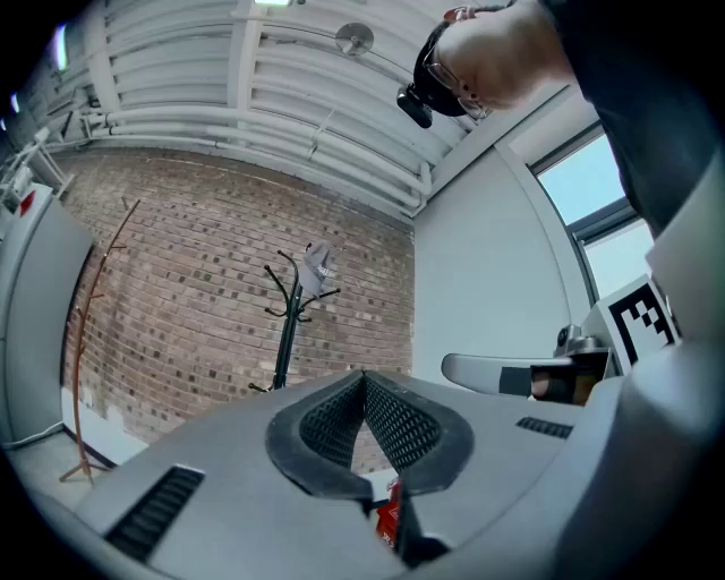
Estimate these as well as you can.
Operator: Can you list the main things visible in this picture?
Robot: A black coat stand with a light cap on it, a brown wooden stand, a brick wall, a window, a person wearing glasses, and the gripper itself.
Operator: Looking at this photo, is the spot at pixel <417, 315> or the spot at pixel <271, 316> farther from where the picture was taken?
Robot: Looks like the spot at pixel <417, 315>.
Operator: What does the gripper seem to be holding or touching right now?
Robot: Possibly a red packet with white markings
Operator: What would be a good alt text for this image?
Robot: Fisheye view from a gripper looking up at a brick-walled room with exposed white ceiling pipes and a person leaning in.
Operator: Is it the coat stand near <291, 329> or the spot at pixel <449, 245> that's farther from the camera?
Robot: The spot at pixel <449, 245> is farther.
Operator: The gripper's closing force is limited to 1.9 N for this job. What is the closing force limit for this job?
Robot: The closing force is limited to 1.9 N.
